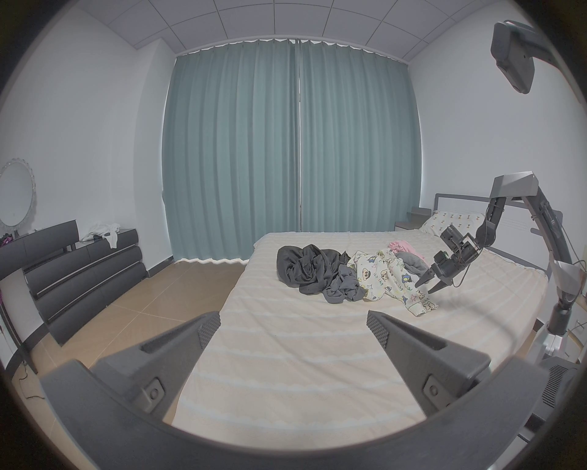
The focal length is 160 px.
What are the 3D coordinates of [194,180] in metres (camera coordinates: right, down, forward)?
(-1.137, -0.625, 1.602)

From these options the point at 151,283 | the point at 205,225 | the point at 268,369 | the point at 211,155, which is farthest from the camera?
the point at 205,225

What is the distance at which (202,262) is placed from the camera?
1855 mm

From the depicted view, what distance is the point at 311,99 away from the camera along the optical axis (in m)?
1.44

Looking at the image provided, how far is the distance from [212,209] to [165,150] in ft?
3.23

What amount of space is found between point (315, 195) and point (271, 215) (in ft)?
1.75

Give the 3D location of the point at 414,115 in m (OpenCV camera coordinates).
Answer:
(1.651, -1.622, 1.492)

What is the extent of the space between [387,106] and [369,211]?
141.9 centimetres

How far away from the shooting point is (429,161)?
1524mm

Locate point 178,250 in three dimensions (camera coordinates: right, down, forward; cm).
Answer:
(-149.0, 19.7, 178.6)

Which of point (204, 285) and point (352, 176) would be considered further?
point (352, 176)

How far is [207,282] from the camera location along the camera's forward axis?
4.540ft

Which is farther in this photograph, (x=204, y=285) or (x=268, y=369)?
(x=204, y=285)

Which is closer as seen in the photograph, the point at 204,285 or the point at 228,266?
the point at 204,285

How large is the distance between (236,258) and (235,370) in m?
1.72

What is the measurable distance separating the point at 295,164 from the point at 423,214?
1.66m

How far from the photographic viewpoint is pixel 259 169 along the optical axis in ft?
5.32

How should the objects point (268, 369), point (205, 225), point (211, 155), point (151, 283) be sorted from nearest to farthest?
point (268, 369) < point (151, 283) < point (211, 155) < point (205, 225)

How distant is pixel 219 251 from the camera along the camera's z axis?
1.86m

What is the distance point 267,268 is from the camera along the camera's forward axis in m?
0.77

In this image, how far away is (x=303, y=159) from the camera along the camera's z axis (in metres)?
1.61

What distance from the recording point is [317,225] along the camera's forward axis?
1.81 m

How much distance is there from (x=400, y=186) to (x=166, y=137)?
9.906ft
